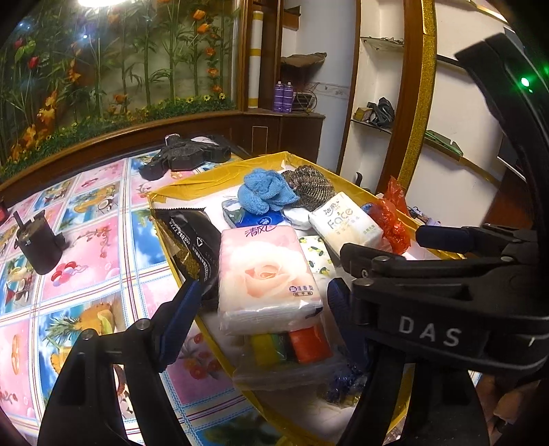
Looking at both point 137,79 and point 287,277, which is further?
point 137,79

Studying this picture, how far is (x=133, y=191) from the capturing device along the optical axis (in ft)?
1.06

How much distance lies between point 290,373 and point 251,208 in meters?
0.16

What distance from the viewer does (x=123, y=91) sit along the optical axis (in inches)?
31.79

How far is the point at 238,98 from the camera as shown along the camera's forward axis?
1.19 m

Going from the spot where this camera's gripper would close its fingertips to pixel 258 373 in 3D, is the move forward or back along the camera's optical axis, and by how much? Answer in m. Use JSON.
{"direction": "back", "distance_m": 0.039}

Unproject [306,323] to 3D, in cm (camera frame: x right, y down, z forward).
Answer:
(2.3, 5.2, 10.4)

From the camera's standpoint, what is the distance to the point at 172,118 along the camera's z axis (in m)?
1.03

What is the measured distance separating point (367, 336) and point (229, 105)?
1429mm

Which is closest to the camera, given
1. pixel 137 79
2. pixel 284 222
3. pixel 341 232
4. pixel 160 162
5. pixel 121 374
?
pixel 121 374

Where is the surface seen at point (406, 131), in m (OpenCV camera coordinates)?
(0.743, -0.494, 0.834)

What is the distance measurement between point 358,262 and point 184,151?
15.68 inches

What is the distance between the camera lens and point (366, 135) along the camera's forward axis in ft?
3.62

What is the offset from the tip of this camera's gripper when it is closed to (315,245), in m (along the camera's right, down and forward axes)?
(0.048, -0.017, 0.062)

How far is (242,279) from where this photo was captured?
111 mm

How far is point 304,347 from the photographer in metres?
0.10

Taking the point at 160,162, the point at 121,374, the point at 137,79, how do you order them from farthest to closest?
the point at 137,79, the point at 160,162, the point at 121,374

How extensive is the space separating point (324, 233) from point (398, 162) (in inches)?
41.96

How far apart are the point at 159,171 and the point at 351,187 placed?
0.33 m

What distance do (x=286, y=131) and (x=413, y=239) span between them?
4.268 feet

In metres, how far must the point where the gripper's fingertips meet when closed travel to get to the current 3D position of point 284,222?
0.10

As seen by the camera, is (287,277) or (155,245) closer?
(287,277)

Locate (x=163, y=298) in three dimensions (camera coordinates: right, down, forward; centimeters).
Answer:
(-9.2, 6.6, 17.2)

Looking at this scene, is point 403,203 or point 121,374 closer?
point 121,374

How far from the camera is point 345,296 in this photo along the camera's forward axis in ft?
0.29

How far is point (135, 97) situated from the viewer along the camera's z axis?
0.87 metres

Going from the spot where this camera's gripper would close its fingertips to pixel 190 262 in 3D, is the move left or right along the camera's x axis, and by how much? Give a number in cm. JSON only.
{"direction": "left", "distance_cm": 7.0}
